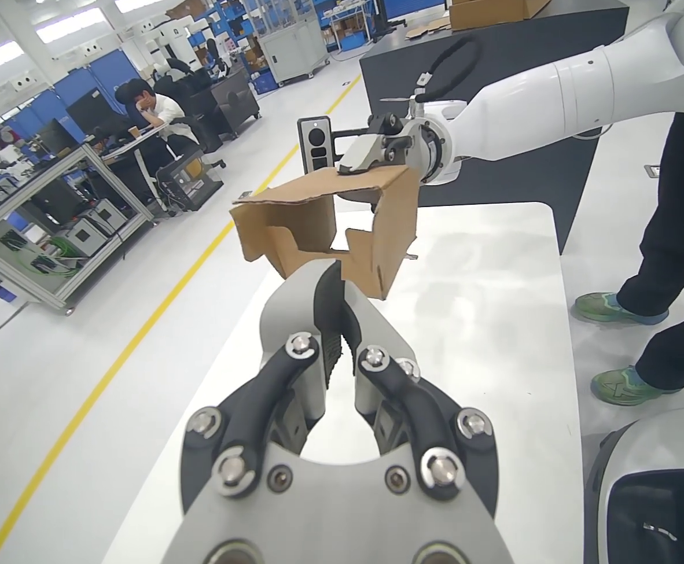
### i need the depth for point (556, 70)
Around 0.266 m.

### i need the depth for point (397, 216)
Around 0.192 m.

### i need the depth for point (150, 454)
Around 1.177 m.

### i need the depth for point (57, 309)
Around 2.116 m.

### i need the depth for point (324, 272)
Around 0.110 m.

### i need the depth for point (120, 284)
Around 2.233 m.

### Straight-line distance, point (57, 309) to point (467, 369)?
Around 3.048 m.

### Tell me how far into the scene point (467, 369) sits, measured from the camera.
Around 0.394 m.

